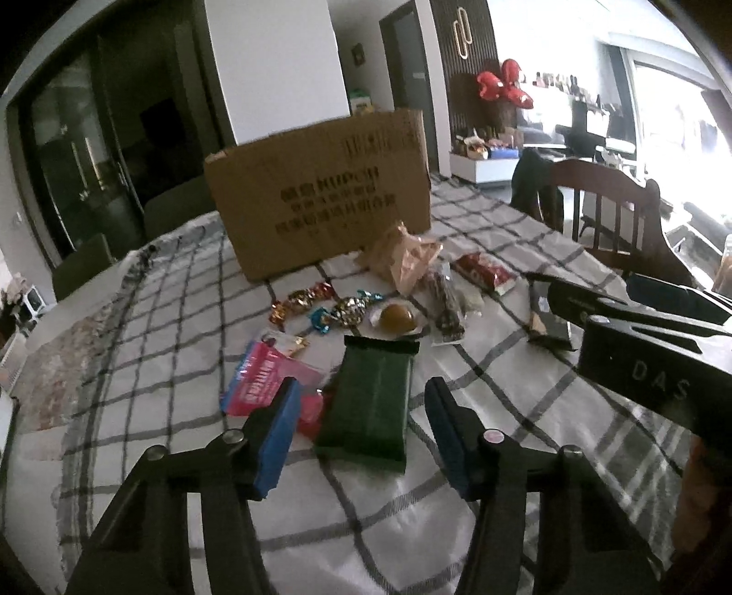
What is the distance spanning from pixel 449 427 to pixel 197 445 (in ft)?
0.590

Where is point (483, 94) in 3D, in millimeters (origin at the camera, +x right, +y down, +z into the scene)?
(1085, -1945, 1793)

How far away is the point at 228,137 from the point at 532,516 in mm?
1565

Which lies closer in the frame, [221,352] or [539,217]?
[221,352]

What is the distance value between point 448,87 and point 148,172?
2.393 meters

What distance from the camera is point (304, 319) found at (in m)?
0.250

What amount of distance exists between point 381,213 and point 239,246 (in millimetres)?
160

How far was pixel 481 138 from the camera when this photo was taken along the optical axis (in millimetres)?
2026

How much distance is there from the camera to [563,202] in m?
0.437

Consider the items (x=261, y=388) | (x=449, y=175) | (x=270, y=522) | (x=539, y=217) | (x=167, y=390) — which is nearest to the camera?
(x=270, y=522)

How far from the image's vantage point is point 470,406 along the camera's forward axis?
0.525 ft

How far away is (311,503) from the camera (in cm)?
13.0

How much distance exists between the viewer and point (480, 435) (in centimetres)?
7.5

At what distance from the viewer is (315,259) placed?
315mm

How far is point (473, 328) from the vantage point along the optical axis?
207 mm

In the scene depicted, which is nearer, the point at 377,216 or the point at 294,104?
the point at 377,216

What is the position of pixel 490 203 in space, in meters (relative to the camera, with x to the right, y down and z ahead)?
(0.194, -0.165, 0.376)

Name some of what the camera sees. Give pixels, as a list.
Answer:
- white pillar (279, 63)
